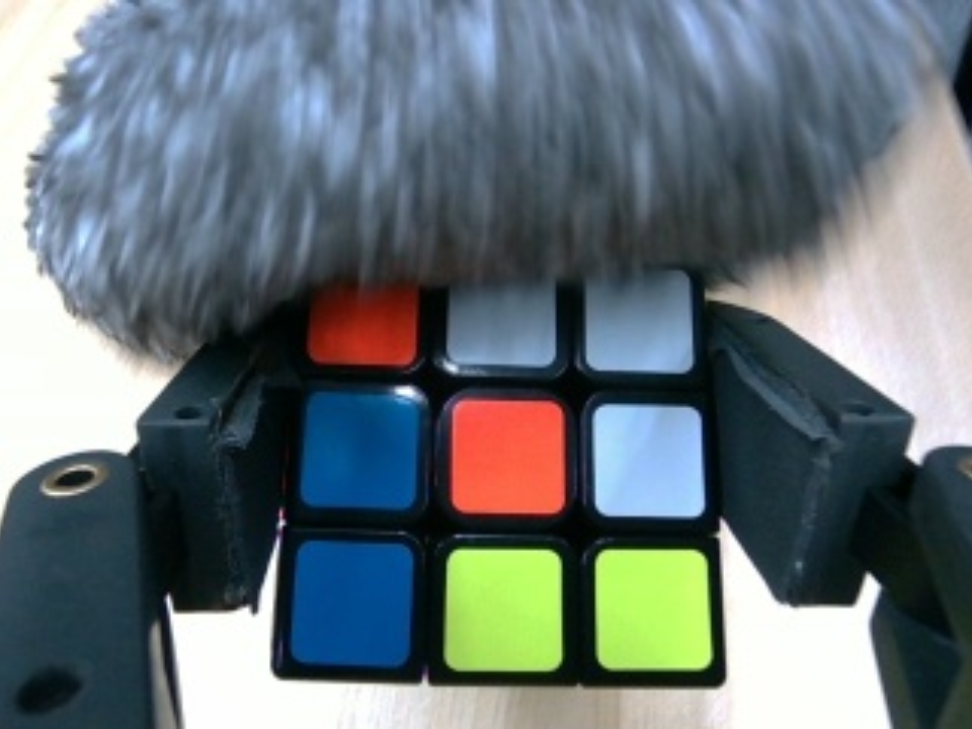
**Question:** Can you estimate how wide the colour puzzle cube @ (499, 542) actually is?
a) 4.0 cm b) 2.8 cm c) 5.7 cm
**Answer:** c) 5.7 cm

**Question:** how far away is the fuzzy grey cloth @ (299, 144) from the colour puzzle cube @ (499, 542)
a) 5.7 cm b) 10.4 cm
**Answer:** a) 5.7 cm

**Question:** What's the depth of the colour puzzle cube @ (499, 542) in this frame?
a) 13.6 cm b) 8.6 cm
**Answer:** b) 8.6 cm

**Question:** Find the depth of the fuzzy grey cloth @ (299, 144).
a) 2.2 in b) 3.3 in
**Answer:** b) 3.3 in

